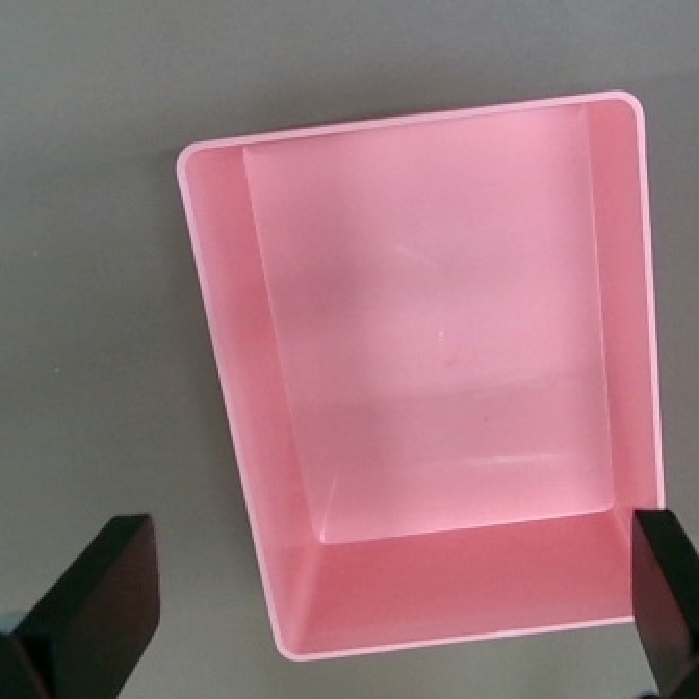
viewer distance to the pink bin seen at (x=444, y=356): 55 cm
the pink bin seen at (x=444, y=356) - width: 24 cm
